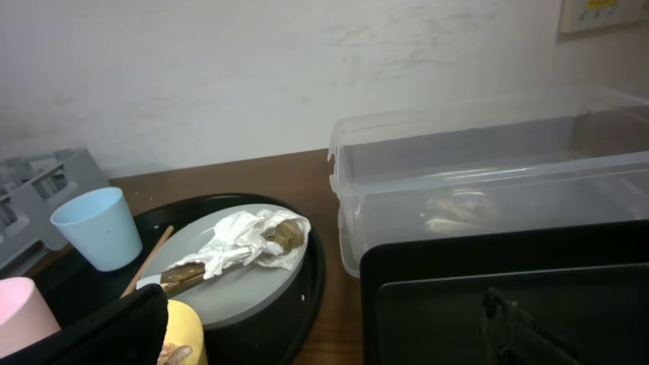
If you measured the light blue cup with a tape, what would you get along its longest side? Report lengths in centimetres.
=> 10.2
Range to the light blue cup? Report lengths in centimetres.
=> 35.9
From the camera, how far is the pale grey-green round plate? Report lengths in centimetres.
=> 33.5
